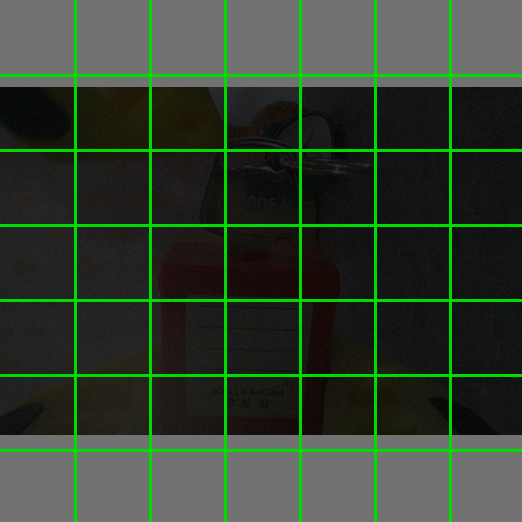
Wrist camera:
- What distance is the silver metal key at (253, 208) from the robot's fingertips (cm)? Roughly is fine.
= 4
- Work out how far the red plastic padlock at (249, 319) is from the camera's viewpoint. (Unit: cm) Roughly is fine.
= 7
